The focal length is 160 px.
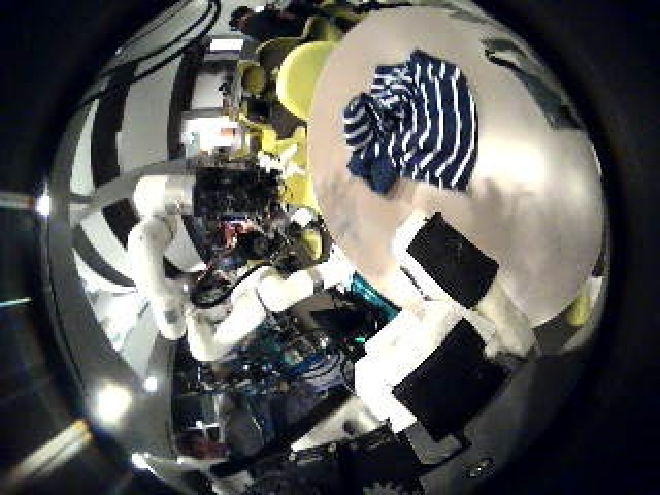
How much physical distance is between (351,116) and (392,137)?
8.8cm

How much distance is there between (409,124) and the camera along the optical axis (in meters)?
0.215

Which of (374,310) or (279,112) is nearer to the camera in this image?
(374,310)

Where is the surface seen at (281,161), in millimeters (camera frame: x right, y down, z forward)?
(-81, -154, 268)

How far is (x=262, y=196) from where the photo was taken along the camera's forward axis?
24.8cm

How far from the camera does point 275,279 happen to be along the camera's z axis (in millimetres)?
466

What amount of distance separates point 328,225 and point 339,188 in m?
0.136

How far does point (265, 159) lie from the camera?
0.834 ft

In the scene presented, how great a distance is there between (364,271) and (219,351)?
0.474 m

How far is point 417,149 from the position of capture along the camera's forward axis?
0.687 ft

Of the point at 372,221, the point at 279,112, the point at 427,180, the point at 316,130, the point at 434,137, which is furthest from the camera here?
the point at 279,112

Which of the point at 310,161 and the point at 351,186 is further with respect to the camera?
the point at 310,161

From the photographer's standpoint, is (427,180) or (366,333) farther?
(366,333)

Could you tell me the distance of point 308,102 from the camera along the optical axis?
1.784 feet

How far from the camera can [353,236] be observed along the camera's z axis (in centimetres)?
45.1

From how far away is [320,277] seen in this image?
522 millimetres

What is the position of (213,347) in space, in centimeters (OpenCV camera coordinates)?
(-29.6, 27.8, 30.5)

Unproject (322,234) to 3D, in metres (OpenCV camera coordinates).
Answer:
(-0.021, -0.113, 1.882)

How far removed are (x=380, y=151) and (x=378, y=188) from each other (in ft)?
0.228

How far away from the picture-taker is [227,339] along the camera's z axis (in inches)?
13.52

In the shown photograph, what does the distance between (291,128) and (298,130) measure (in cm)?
24.6

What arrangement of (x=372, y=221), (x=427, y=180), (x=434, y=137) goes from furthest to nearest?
(x=372, y=221) → (x=427, y=180) → (x=434, y=137)

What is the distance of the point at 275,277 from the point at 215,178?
34.5cm
